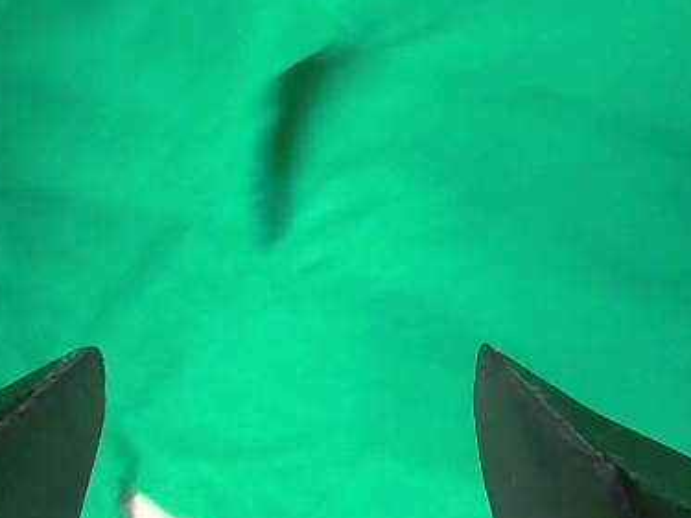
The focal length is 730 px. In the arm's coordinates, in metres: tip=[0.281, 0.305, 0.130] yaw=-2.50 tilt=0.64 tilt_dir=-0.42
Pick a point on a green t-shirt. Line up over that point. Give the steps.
Green t-shirt: at (279, 122)
Going straight down, the gripper lands at: (410, 234)
Offset right in the picture ≈ -0.047 m
Offset up in the picture ≈ 0.036 m
Picture right, in the arm's axes = (cos(yaw), sin(yaw)) = (cos(-2.50), sin(-2.50)) = (-0.801, -0.598)
Picture up, in the arm's axes = (-sin(yaw), cos(yaw)) = (0.598, -0.801)
Move = offset right · picture right + offset up · picture up = -0.047 · (-0.801, -0.598) + 0.036 · (0.598, -0.801) = (0.059, -0.001) m
Target = tip + move = (0.281, 0.305) + (0.059, -0.001) = (0.340, 0.304) m
Distance to move = √(0.059² + (-0.001)²) = 0.059 m
Lined up already (within 0.02 m)? 0.059 ≥ 0.02, so no
